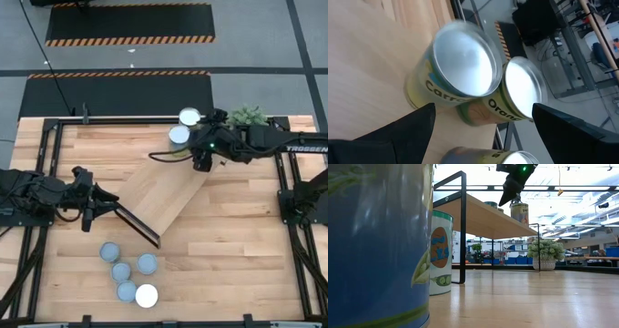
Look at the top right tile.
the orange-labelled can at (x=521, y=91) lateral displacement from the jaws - right: 4.0cm
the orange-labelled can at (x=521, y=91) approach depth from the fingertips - 4.3cm
